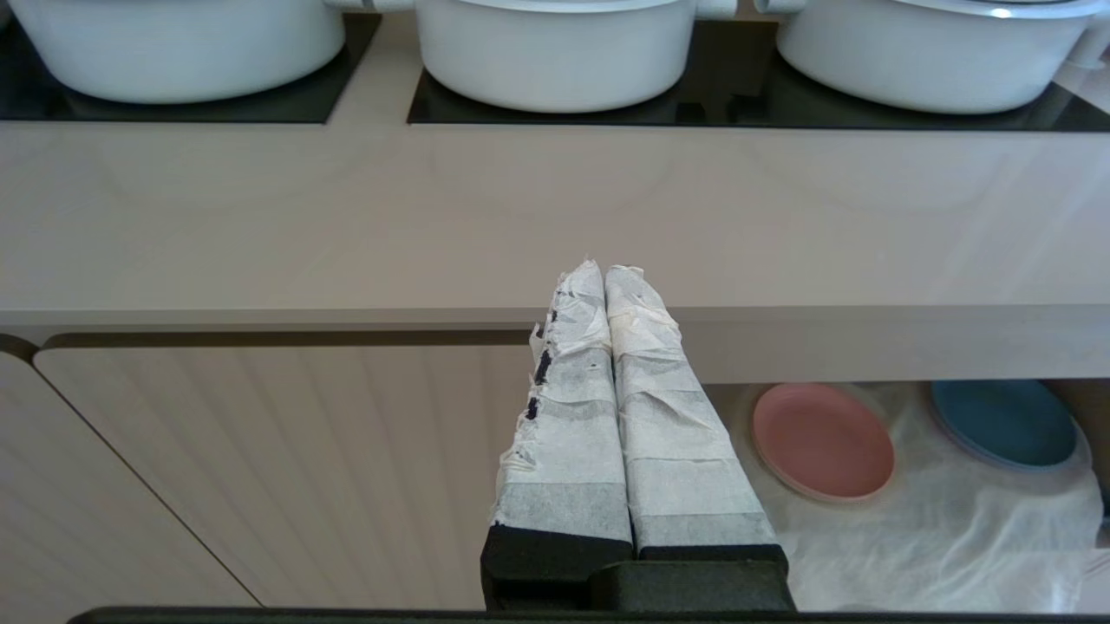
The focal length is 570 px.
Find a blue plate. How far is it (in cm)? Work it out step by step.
Pixel: (1008, 421)
Endpoints: (943, 425), (1074, 425)
Size in the image = 1074 - 943 = 131 px
Physical size ≈ 18.8 cm
Depth = focal length × physical size / size in the image = 570 × 18.8 / 131 = 81.8 cm
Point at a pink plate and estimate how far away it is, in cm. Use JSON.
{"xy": [819, 434], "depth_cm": 82.1}
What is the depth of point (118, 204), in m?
0.470
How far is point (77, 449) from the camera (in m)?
0.492
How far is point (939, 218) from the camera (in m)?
0.495
